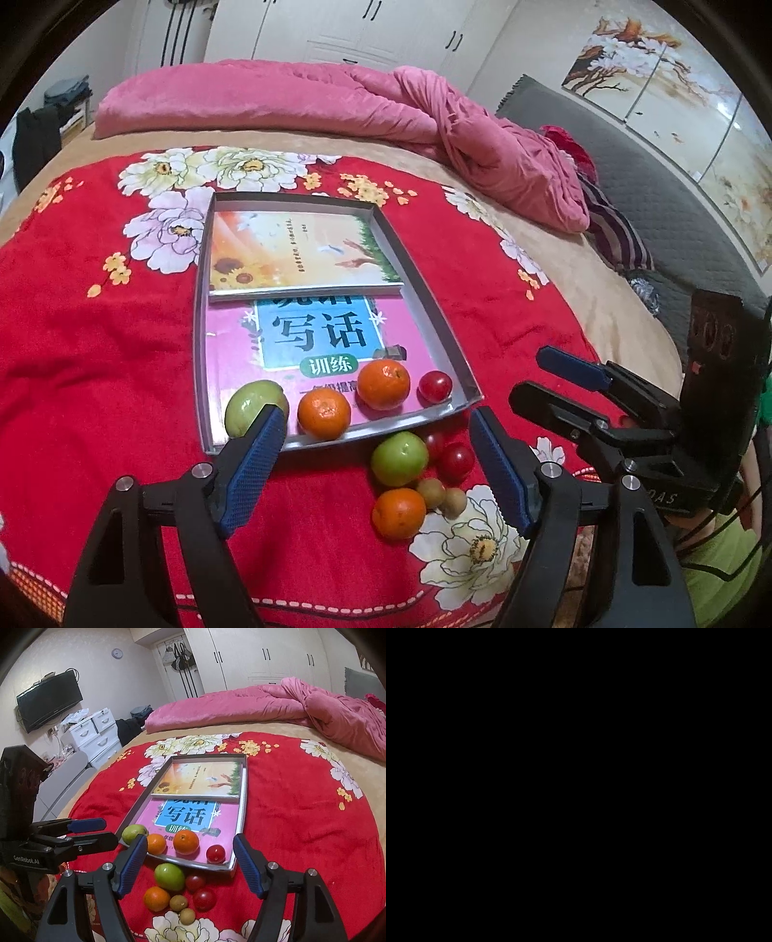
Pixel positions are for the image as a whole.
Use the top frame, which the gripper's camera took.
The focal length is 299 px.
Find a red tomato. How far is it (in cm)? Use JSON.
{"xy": [435, 385], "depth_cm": 25.1}
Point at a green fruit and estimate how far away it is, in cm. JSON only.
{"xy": [254, 399], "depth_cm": 17.3}
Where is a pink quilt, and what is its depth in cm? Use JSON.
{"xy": [338, 106], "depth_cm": 57.1}
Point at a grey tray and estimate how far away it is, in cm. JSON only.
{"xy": [202, 338], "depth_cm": 21.0}
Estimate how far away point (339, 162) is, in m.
0.471
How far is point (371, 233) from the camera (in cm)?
38.3
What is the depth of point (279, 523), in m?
0.164
